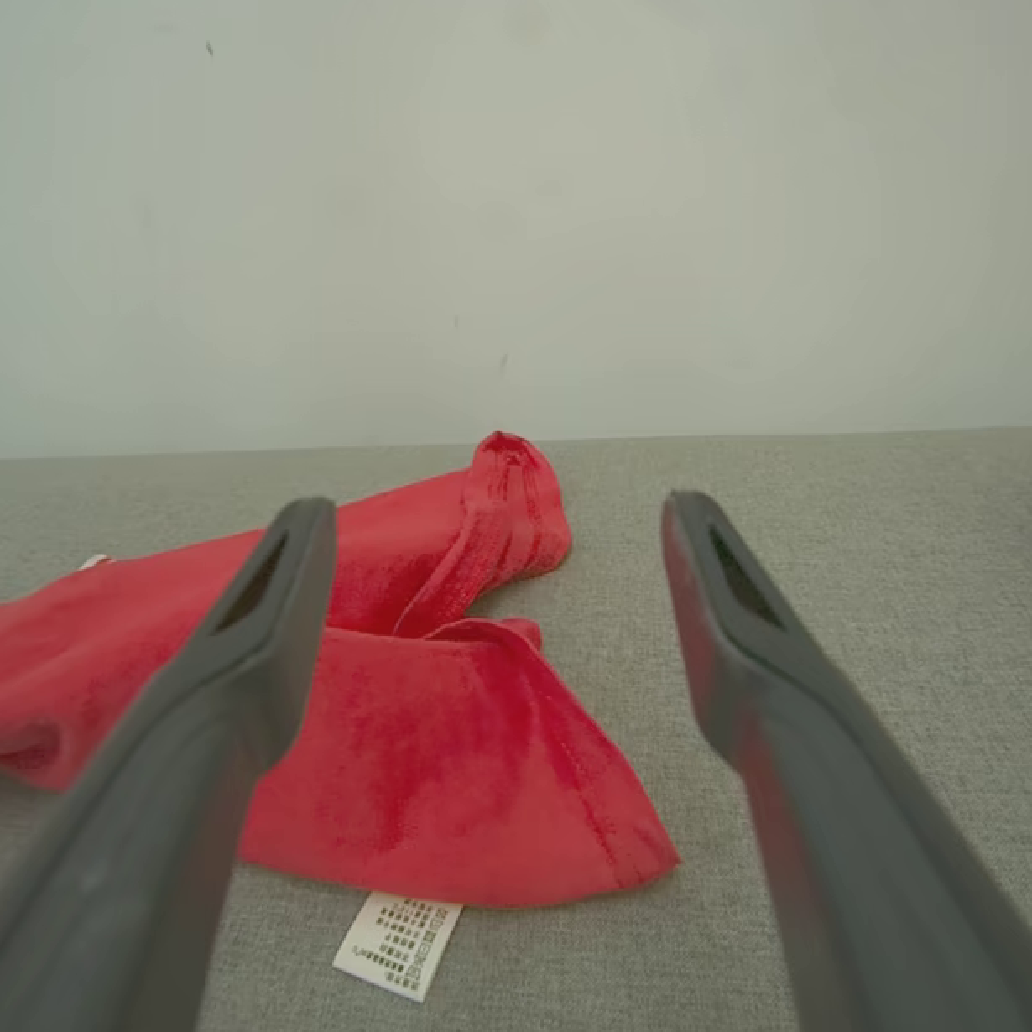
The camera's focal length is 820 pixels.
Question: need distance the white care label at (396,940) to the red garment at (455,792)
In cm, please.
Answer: 4.0 centimeters

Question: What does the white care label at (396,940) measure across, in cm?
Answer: 2.4 centimeters

